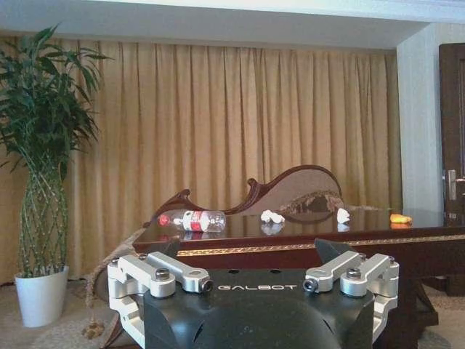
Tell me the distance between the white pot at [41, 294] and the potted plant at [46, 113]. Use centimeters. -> Close to 126.4cm.
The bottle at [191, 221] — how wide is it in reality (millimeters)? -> About 59mm.
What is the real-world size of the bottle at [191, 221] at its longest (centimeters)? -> My estimate is 21.2cm.
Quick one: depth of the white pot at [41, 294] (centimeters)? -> It's roughly 196.3cm from the lens.
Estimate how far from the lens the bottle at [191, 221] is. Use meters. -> 0.861m, roughly.
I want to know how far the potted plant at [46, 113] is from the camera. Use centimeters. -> Looks like 199.2cm.
